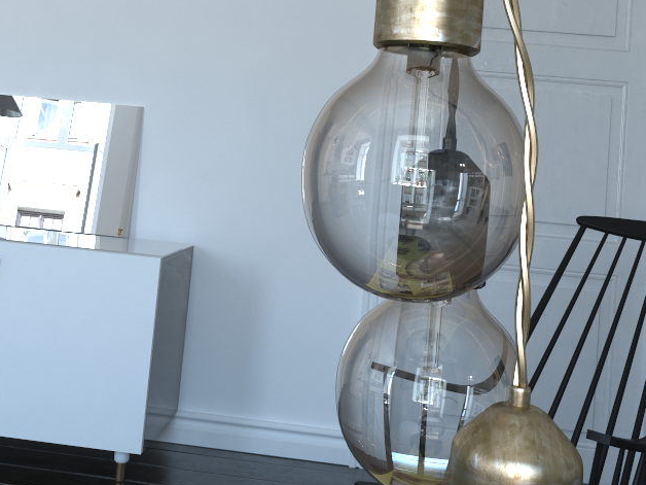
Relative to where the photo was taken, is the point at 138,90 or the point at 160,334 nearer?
the point at 138,90

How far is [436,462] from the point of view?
1.12 feet

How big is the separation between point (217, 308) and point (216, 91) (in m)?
0.82

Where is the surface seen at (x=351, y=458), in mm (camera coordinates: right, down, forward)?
(98, 770, 3483)

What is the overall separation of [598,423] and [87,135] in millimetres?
2179

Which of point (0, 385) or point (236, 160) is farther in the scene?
point (236, 160)

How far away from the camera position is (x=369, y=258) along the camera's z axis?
276 mm

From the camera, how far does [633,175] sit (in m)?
3.44

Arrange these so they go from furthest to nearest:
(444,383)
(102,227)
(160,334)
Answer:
1. (160,334)
2. (102,227)
3. (444,383)

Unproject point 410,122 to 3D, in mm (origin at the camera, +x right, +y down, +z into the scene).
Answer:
(26, -35, 265)

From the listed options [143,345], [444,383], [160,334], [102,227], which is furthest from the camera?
[160,334]

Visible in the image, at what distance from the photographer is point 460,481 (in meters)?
0.26

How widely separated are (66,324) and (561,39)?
2068mm

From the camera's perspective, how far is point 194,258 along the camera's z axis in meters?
3.49

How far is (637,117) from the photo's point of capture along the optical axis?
11.2 feet

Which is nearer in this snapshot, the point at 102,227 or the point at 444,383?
the point at 444,383

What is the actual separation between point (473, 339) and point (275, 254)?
3.14 metres

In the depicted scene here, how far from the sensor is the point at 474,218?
27cm

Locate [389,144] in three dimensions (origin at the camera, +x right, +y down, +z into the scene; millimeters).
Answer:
(19, -28, 265)

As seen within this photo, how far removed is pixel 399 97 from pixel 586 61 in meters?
3.35

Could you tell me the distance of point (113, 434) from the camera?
2.98 meters

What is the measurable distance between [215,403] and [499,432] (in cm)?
335

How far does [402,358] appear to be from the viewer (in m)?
0.34
